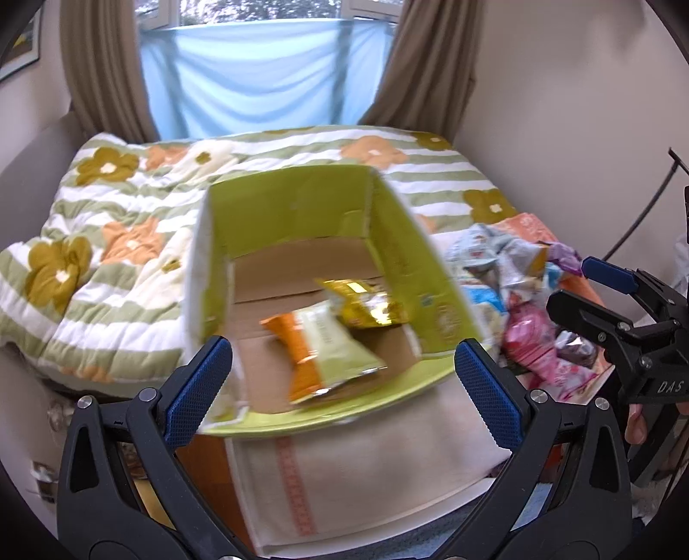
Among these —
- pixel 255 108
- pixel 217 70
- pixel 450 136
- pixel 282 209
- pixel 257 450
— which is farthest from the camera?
pixel 450 136

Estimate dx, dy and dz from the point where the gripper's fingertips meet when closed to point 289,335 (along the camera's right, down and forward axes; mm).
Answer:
(-59, 39, 147)

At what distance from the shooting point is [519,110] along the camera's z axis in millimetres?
891

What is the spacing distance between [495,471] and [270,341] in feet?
1.153

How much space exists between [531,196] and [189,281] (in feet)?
4.245

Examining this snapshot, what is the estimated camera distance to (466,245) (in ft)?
1.309

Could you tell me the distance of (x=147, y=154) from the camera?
0.880 meters

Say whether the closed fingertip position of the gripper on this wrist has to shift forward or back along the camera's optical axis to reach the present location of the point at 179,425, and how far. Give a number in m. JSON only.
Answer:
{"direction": "back", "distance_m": 0.070}

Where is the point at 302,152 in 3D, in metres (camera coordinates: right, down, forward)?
(-0.178, -0.488, 1.052)

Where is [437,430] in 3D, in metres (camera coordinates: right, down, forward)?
(0.116, 0.202, 0.269)

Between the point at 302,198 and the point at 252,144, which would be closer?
the point at 302,198

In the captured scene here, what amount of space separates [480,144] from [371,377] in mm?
1432

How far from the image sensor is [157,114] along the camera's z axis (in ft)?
3.095

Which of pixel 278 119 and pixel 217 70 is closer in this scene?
pixel 217 70

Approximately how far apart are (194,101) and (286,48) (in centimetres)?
53.4

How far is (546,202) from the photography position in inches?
34.83

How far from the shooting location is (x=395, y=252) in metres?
0.373

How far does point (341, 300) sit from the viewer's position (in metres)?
0.292

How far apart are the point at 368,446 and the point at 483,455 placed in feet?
0.512

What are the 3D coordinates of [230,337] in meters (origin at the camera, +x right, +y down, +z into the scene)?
(-0.143, 0.089, 0.305)

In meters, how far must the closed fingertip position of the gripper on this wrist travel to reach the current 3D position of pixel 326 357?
0.147

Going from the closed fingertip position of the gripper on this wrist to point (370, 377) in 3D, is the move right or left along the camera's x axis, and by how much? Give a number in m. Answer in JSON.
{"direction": "right", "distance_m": 0.033}

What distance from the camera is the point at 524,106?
0.853m

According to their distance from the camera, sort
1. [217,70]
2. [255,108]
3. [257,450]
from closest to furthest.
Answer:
[257,450] < [217,70] < [255,108]

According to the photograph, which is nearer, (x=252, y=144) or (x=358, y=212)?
(x=358, y=212)

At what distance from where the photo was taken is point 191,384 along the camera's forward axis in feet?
0.239

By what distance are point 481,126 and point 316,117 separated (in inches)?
36.25
